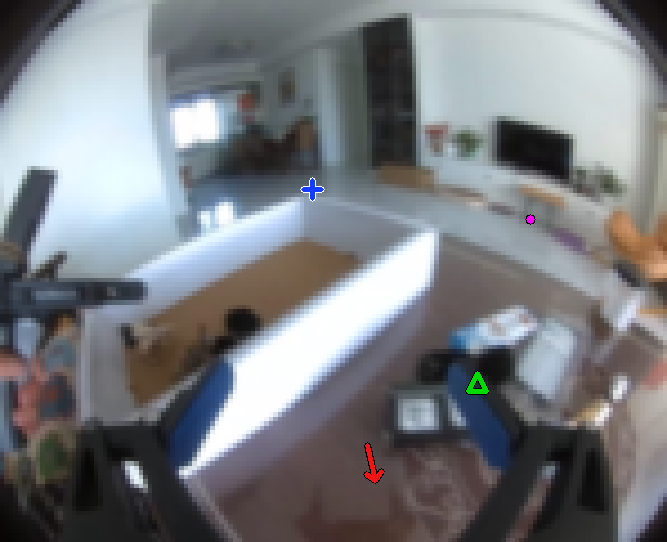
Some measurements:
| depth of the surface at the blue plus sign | 2.9 m. |
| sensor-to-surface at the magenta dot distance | 2.0 m. |
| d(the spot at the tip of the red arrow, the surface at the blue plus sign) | 3.1 m. |
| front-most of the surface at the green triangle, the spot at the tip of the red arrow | The surface at the green triangle. |
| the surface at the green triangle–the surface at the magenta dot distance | 2.7 m. |
